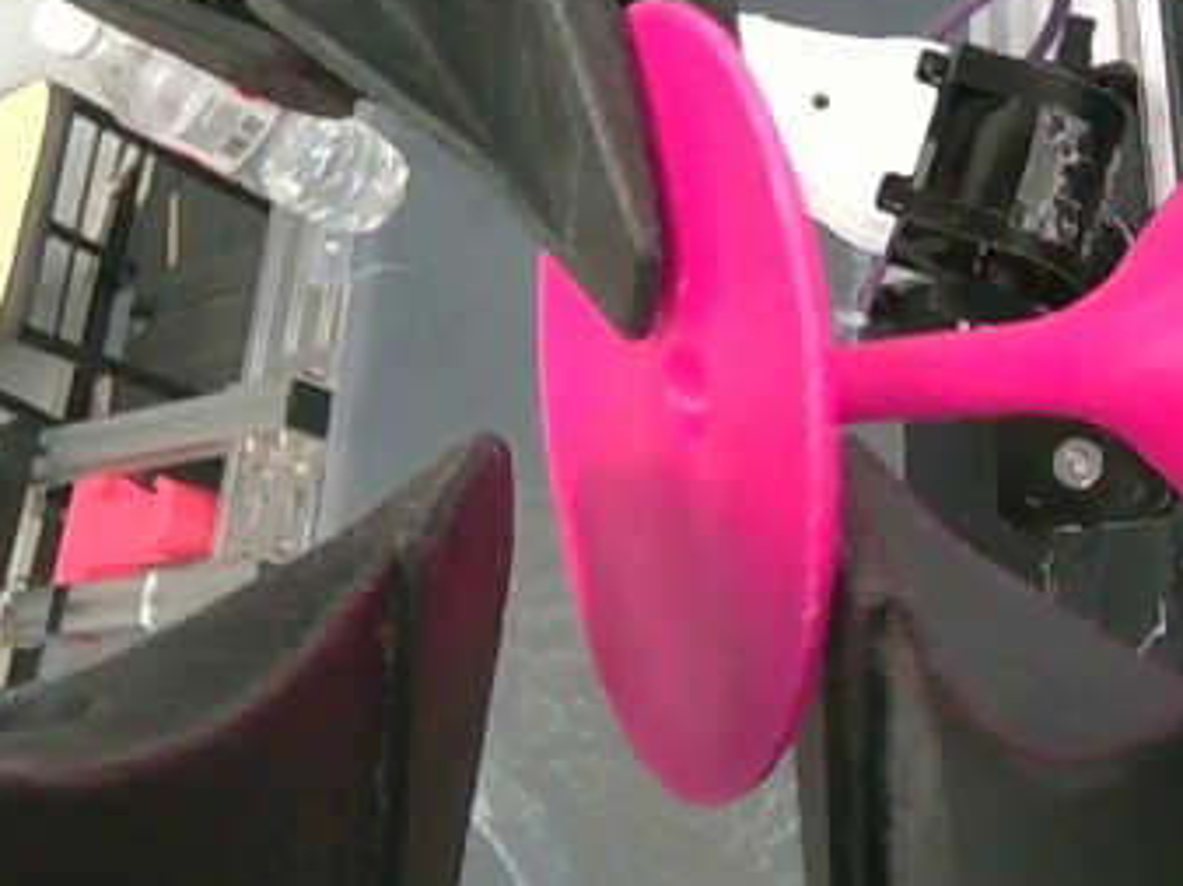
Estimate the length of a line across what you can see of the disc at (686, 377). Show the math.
Real size ≈ 7.2 cm
Opposite edges: (653, 1), (724, 799)
Size in the image = sqrt((724 - 653)^2 + (799 - 1)^2) = 801 px
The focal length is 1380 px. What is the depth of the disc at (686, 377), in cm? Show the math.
Distance from the camera = focal length * real size / size in the image = 1380 * 7.2 / 801 = 12.4 cm
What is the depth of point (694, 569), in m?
0.129
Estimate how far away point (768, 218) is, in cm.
11.2
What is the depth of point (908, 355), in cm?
13.4
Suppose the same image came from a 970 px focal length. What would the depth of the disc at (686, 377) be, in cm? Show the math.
Distance from the camera = focal length * real size / size in the image = 970 * 7.2 / 801 = 8.7 cm
